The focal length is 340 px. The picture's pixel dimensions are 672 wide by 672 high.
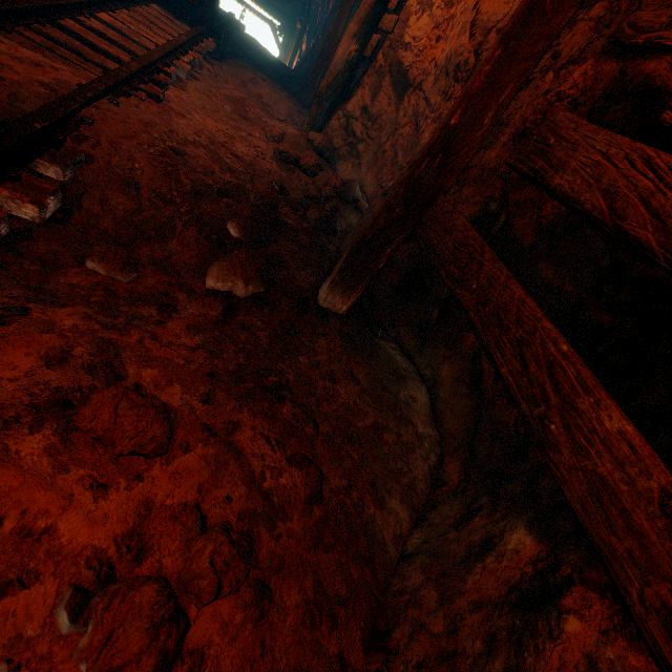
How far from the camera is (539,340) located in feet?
3.66

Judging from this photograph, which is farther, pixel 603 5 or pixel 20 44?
pixel 20 44

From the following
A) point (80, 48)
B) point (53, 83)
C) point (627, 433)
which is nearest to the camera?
point (627, 433)

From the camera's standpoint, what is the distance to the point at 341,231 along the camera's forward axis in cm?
364

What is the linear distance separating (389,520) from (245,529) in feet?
2.33

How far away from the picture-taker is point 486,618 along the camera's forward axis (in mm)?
1002

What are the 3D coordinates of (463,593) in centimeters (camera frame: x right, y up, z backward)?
(42, -85, -111)

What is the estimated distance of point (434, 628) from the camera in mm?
1087

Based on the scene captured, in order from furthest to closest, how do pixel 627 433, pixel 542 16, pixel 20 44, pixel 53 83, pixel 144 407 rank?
pixel 20 44, pixel 53 83, pixel 542 16, pixel 144 407, pixel 627 433

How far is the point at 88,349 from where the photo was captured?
4.17 ft

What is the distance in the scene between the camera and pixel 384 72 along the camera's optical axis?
13.8 ft

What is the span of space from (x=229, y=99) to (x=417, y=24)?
7.95ft

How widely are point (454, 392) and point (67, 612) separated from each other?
6.28 feet

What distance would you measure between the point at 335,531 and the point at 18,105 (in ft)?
8.85

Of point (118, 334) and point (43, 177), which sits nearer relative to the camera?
point (118, 334)

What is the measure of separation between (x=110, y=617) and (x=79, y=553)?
0.63ft

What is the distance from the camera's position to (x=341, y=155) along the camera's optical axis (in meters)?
4.77

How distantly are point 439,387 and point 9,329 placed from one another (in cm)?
213

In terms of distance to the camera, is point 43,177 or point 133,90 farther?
point 133,90

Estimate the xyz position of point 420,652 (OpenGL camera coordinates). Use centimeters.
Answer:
(27, -99, -105)

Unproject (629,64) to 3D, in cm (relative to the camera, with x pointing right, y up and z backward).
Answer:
(130, 121, -149)

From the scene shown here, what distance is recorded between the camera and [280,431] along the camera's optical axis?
4.90 feet

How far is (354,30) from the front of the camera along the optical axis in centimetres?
412
